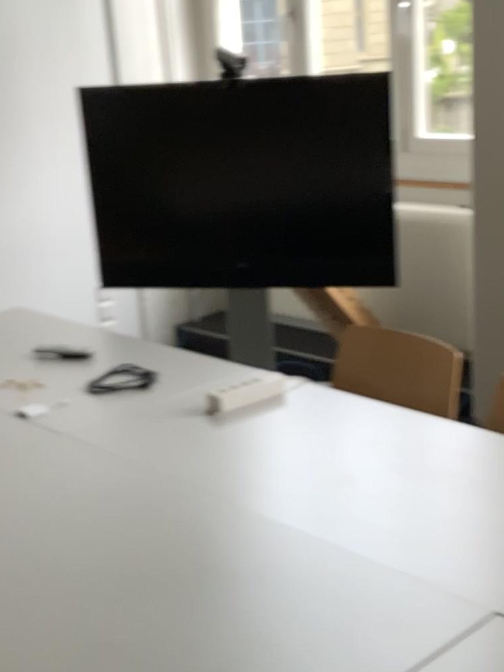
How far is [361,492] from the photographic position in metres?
2.07

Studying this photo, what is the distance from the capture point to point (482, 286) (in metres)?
3.88

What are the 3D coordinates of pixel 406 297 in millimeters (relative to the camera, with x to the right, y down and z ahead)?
(682, -173, 4765)

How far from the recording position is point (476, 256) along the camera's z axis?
3.88 metres

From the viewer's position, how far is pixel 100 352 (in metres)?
3.11

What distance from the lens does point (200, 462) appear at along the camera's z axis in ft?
7.41

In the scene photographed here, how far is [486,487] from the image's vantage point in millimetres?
2050

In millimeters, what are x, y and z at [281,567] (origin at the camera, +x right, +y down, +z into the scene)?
(48, 386, 1799)

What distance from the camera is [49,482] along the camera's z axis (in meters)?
2.21

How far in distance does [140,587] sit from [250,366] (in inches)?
93.2

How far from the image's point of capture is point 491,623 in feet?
5.22

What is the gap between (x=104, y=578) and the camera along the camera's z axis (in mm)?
1803

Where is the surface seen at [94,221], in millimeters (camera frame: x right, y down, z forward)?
(-659, -481, 4558)
